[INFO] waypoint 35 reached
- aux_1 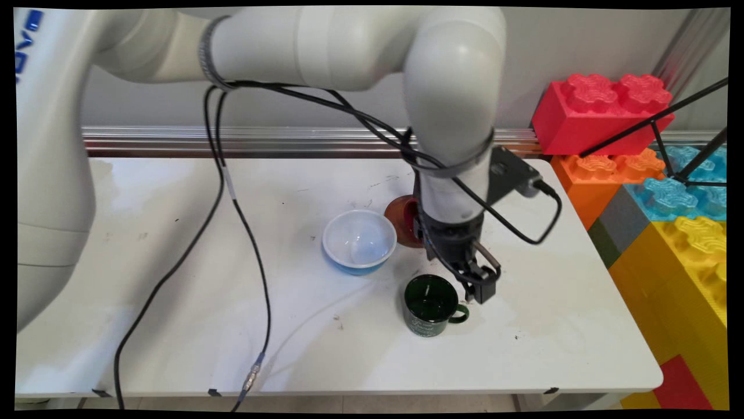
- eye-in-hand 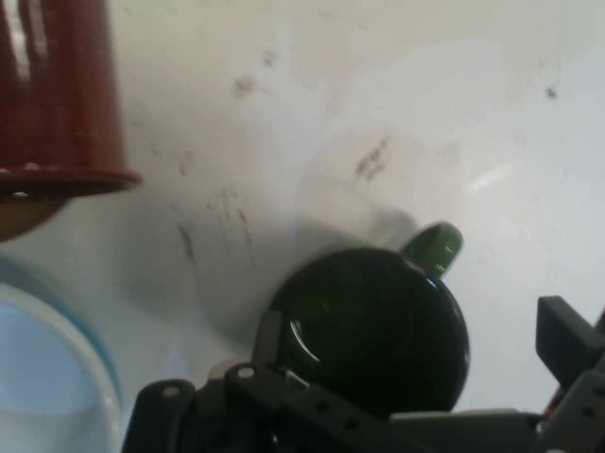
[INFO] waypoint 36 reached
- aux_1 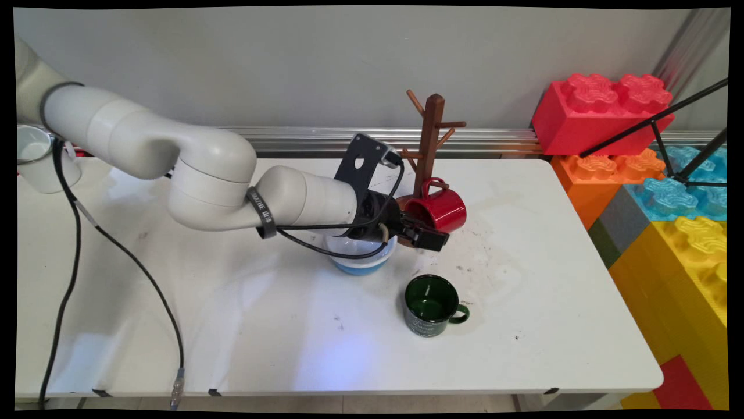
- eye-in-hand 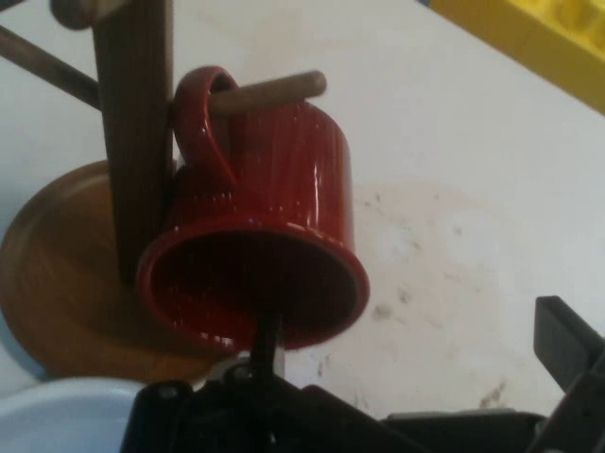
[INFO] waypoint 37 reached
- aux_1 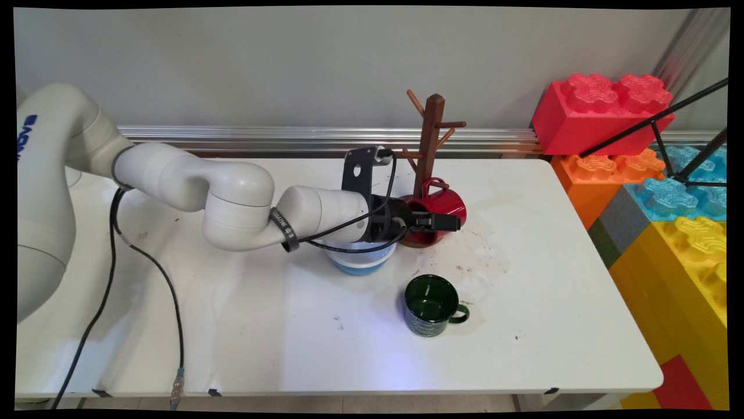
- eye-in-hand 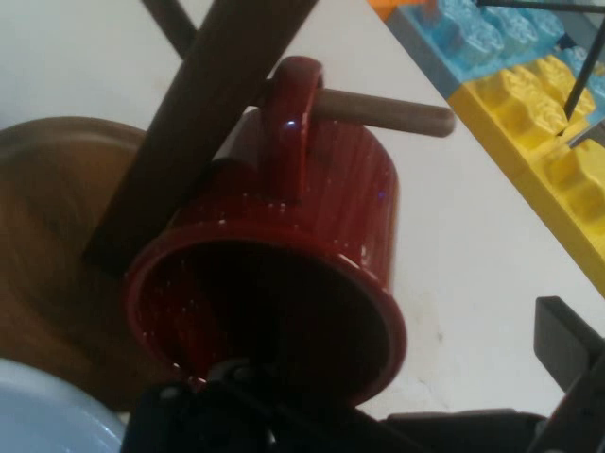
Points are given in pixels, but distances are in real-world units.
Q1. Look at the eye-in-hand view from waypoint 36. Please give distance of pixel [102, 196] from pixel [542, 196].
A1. 32.3 centimeters

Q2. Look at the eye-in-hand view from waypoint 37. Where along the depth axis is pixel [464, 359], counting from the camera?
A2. 38.1 centimeters

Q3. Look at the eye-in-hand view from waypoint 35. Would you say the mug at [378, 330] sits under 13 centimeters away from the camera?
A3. no

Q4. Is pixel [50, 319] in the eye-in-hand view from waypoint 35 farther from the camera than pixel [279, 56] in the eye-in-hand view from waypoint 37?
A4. yes

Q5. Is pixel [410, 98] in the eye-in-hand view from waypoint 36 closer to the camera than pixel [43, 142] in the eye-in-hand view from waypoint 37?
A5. no

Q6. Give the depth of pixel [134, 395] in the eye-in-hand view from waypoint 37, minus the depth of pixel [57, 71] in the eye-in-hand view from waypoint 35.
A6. 4.3 centimeters

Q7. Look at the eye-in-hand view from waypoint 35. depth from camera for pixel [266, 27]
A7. 31.4 centimeters

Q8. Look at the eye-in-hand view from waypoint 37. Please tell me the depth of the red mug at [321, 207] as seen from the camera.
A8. 18.9 centimeters

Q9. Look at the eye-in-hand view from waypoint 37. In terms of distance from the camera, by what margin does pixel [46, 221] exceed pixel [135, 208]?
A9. 4.1 centimeters

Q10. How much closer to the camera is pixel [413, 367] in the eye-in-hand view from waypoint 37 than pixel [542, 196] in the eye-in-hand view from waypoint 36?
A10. 9.6 centimeters

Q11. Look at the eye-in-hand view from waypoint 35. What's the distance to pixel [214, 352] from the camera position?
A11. 33.1 centimeters

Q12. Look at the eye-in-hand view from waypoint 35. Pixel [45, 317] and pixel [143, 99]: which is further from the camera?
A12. pixel [143, 99]

